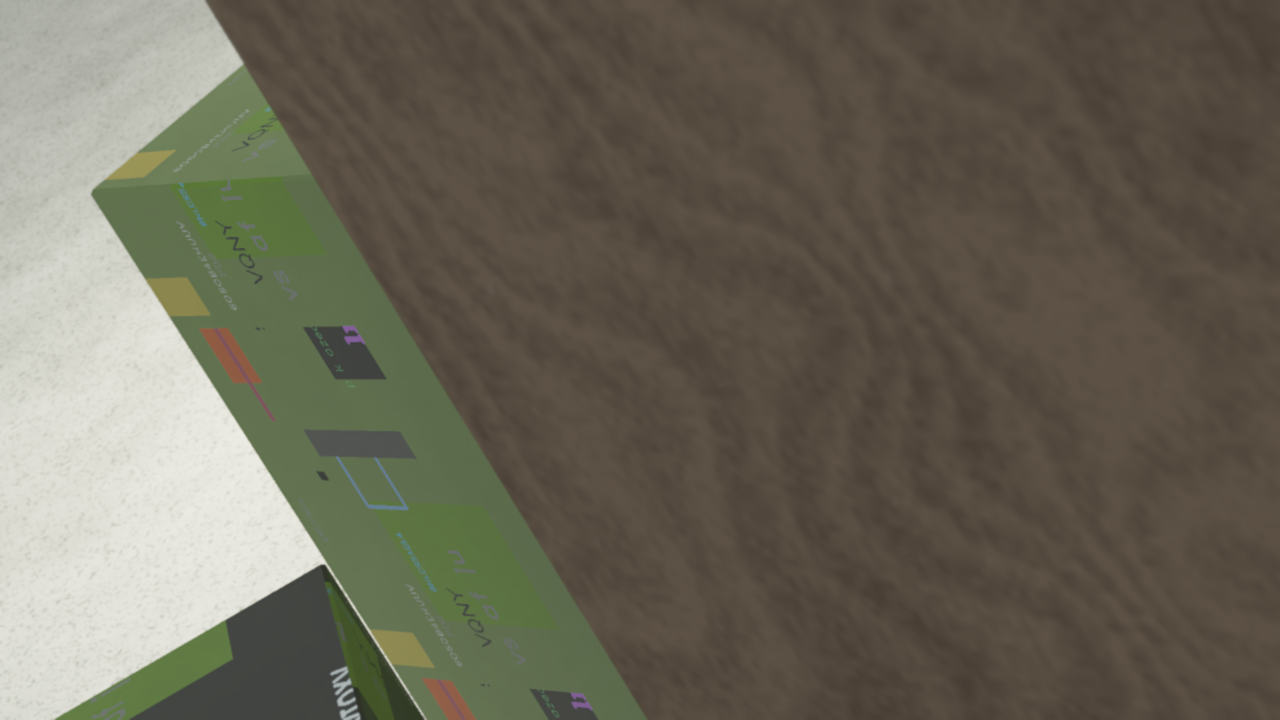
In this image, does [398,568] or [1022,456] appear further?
[398,568]

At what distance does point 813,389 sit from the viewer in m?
0.55

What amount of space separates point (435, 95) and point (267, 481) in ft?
2.60

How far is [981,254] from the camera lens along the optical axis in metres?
0.51

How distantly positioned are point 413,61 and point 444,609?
40.3cm

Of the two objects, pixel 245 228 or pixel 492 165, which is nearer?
pixel 492 165

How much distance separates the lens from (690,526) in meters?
0.60

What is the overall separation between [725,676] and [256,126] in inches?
13.20

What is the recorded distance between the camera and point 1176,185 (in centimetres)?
47.8

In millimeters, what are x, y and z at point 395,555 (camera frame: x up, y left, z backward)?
(-44, 55, -959)

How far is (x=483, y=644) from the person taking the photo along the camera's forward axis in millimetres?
958

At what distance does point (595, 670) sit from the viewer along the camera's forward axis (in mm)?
930

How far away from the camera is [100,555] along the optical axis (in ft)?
4.51

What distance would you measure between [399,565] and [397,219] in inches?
14.55

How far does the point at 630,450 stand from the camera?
595 mm

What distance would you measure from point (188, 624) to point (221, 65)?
538 millimetres

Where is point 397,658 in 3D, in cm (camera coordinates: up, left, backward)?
(-6.9, 5.6, -99.2)

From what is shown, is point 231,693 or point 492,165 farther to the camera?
point 231,693

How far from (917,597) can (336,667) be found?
0.767 ft

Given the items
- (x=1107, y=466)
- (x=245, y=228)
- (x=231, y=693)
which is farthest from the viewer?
(x=245, y=228)

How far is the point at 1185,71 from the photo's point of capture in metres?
0.46

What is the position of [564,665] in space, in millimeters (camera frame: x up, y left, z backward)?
(-67, 17, -938)

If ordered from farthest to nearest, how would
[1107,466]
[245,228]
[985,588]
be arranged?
1. [245,228]
2. [985,588]
3. [1107,466]
